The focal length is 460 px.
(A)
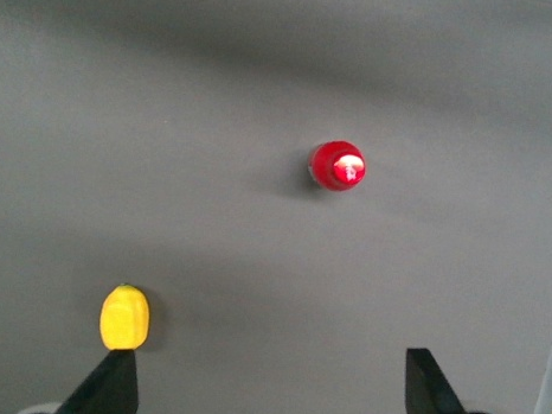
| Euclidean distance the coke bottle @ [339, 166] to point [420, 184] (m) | 0.226 |
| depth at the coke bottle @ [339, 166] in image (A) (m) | 0.377 |
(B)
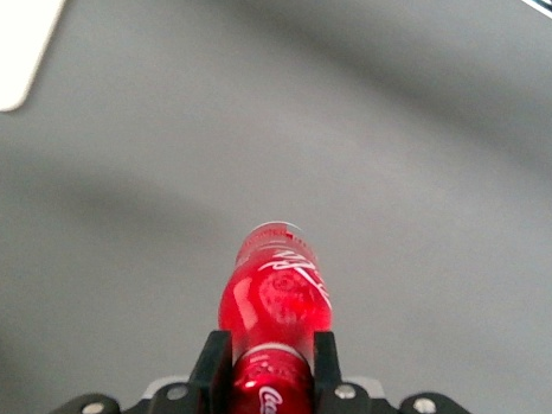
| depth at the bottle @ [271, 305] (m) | 0.171 |
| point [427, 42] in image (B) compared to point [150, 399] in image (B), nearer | point [150, 399] in image (B) |
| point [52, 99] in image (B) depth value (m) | 0.609 |
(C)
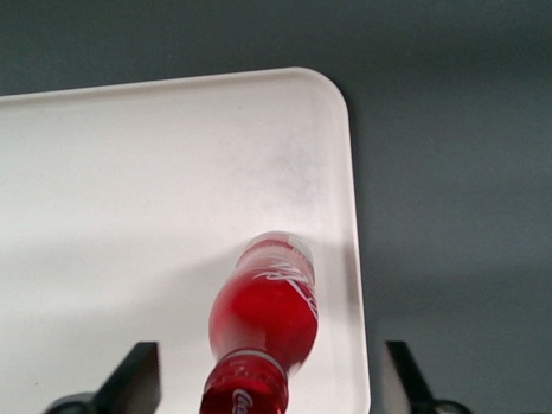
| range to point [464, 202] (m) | 0.314 |
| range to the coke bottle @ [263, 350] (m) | 0.161 |
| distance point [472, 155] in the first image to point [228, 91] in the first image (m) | 0.312 |
